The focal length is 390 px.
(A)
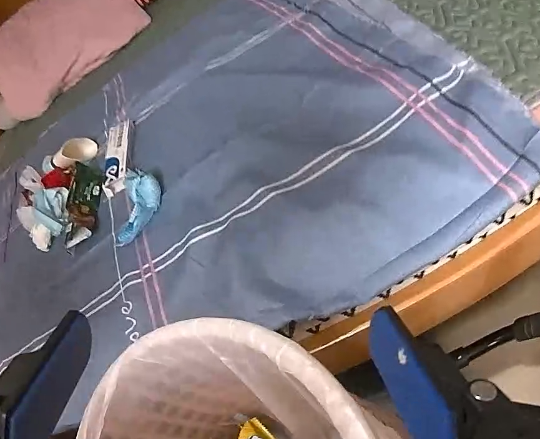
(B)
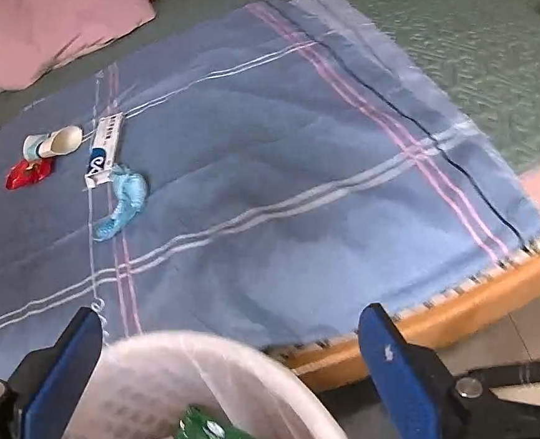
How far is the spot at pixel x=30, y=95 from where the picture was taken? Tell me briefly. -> About 80.1 cm.
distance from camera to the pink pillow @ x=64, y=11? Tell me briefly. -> About 83.2 cm from the camera.
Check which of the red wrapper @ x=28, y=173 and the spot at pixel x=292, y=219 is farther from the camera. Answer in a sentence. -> The more distant is the red wrapper @ x=28, y=173.
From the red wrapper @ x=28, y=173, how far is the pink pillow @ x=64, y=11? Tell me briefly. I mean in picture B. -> Somewhere around 62.7 cm.
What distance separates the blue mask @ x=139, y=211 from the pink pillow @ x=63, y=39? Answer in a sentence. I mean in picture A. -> It's about 78.6 cm.
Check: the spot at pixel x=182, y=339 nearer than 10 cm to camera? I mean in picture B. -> Nope.
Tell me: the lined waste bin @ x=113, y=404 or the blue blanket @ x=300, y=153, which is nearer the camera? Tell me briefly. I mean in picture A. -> Going with the lined waste bin.
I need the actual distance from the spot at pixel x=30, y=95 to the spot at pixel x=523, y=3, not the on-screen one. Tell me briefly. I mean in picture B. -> 115.2 cm or so.
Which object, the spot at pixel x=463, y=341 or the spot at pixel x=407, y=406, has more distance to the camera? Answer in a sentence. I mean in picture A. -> The spot at pixel x=463, y=341 is more distant.
